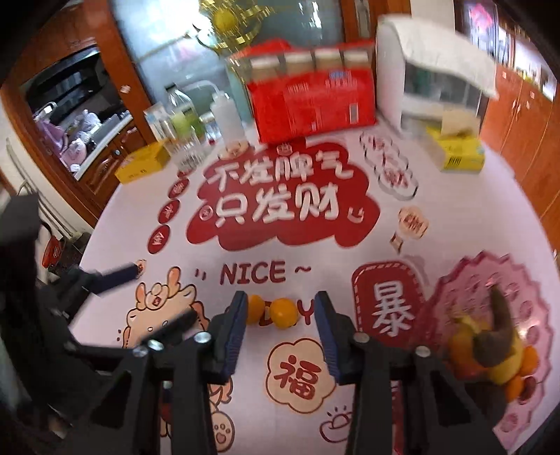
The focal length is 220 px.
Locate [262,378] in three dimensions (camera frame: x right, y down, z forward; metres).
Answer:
(-0.021, 0.158, 0.208)

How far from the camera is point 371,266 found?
259 mm

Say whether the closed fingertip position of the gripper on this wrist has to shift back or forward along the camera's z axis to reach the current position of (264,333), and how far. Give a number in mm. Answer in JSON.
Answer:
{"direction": "forward", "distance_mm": 109}

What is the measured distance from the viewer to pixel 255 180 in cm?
38.7

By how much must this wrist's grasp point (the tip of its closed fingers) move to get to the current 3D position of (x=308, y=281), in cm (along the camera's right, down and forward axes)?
(3.4, 1.4, 13.6)

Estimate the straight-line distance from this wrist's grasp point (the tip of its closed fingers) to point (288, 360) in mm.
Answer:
132

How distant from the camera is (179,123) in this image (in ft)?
1.483

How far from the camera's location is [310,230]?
0.306 m

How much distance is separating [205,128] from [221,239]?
14.77 inches

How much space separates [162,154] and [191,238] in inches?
12.90

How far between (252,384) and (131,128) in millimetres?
1896

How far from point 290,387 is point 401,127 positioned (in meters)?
0.530

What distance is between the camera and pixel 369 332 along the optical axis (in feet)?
0.709

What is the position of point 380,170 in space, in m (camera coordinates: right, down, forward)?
(0.184, -0.131, 0.350)

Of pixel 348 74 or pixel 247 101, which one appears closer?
pixel 348 74

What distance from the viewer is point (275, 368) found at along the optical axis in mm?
213

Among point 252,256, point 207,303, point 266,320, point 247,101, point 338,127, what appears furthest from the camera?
point 247,101

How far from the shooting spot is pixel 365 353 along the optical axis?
0.223 feet

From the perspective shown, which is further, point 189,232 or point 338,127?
point 338,127

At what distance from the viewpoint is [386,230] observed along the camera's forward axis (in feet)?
0.928

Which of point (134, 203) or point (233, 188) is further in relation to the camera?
point (134, 203)

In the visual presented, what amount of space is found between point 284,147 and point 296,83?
146 millimetres

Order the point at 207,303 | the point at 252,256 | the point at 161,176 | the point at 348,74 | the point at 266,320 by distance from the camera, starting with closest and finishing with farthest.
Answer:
the point at 266,320 < the point at 207,303 < the point at 252,256 < the point at 348,74 < the point at 161,176

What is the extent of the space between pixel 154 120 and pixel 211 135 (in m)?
0.216

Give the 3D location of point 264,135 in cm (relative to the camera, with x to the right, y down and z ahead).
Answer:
(-3.4, -22.8, 42.2)

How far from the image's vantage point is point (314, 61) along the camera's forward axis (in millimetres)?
312

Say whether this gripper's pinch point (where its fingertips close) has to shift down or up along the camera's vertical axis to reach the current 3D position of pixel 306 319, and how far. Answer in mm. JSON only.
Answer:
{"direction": "down", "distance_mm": 56}
